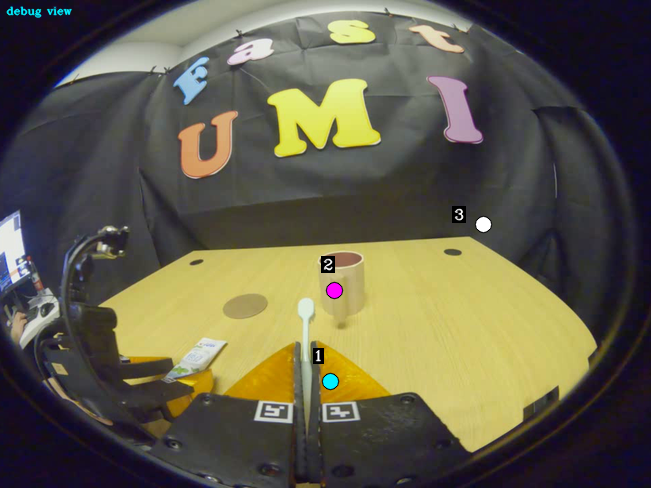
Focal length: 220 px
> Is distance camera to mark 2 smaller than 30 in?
yep
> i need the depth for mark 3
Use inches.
about 23.7 in
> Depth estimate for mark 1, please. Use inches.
about 3.6 in
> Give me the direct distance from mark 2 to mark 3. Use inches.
about 24.9 in
